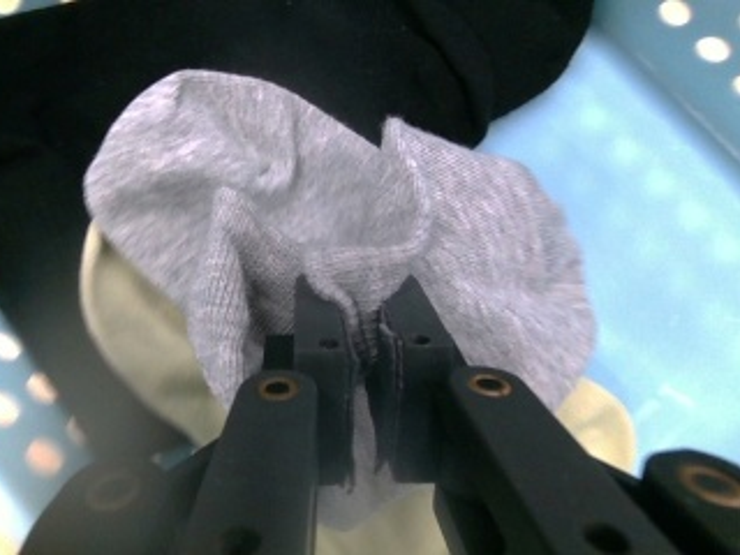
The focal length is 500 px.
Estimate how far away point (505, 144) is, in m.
0.168
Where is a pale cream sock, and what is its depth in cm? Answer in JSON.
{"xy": [130, 336], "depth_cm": 14.4}
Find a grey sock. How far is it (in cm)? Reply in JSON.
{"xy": [280, 174], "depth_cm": 13.8}
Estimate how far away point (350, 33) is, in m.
0.152
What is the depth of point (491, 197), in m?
0.129
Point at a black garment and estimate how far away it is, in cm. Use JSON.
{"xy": [49, 93], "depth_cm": 16.3}
